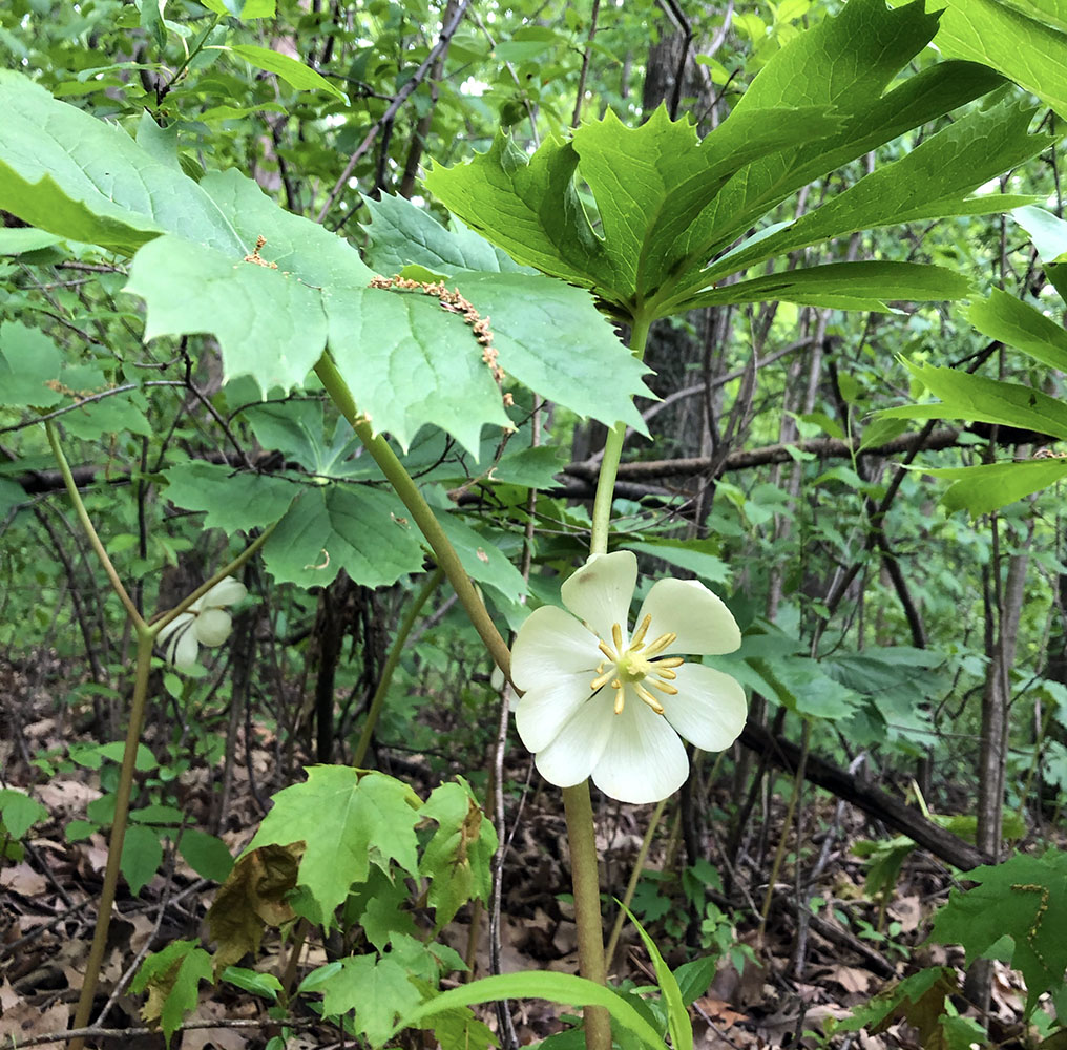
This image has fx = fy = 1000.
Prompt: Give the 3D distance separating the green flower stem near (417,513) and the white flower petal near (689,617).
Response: 7.7 centimetres

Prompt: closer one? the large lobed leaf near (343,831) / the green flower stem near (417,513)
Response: the green flower stem

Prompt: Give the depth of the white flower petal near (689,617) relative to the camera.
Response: 26.1 centimetres

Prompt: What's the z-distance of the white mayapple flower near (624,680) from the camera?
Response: 26.5 centimetres

